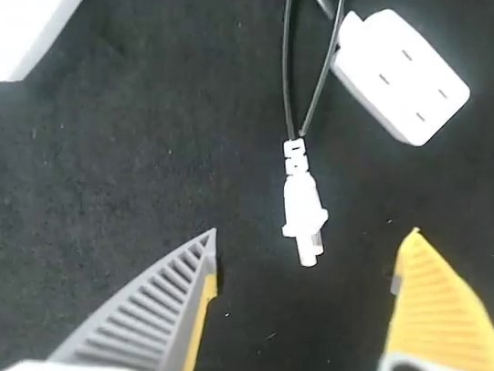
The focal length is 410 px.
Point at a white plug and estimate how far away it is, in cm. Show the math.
Location: (385, 63)
Endpoints: (344, 20), (443, 124)
Apparent size = sqrt((443 - 344)^2 + (124 - 20)^2) = 144 px
Physical size ≈ 5.6 cm
Distance = focal length * physical size / apparent size = 410 * 5.6 / 144 = 15.9 cm
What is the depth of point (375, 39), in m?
0.16
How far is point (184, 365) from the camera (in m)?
0.09
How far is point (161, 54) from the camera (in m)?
0.17
